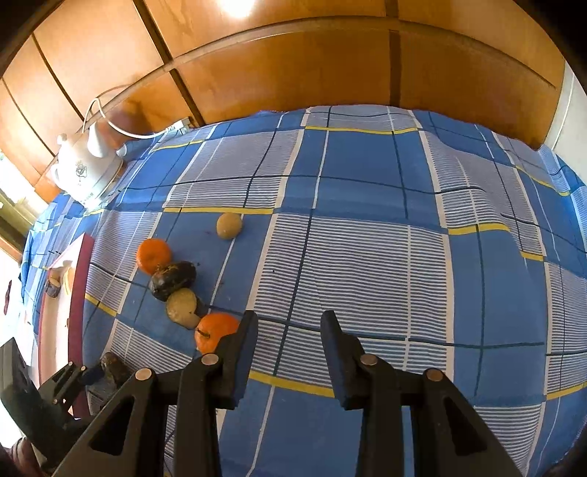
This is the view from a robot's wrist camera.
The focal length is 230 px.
Between the held fruit at 114,367 and the surface at 453,161, which is further from where the shot was taken?
Answer: the surface at 453,161
Say how far the held fruit at 114,367 is from the smaller orange at 215,330. I need it in inches. No need to be exact.
Answer: 5 inches
What's the depth of the surface at 297,384 in this frame (inches)? No need to be exact.
Answer: 6 inches
